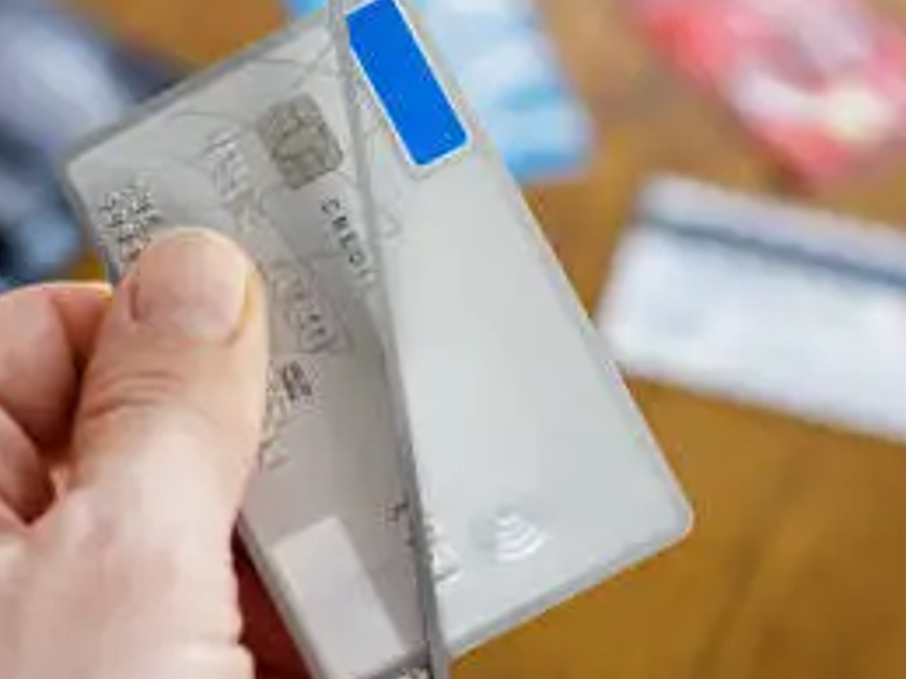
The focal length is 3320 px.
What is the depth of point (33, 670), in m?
0.47
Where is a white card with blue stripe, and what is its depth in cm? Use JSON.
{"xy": [463, 341], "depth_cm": 50.0}
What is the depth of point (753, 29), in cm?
70.5
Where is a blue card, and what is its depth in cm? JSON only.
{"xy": [463, 29], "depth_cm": 70.2}
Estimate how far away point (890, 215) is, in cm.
67.7
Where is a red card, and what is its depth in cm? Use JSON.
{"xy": [795, 50], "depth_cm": 70.2}
